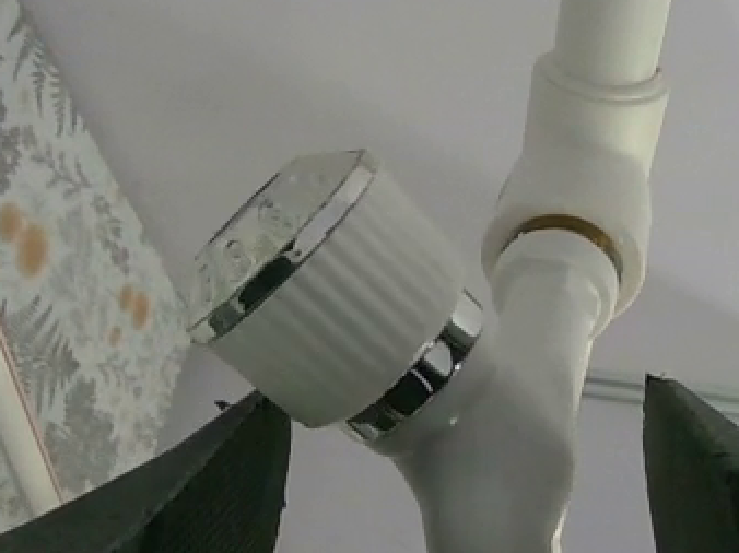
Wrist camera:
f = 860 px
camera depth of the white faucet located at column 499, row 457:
14.4 cm
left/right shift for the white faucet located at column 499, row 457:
Right: 0.5 cm
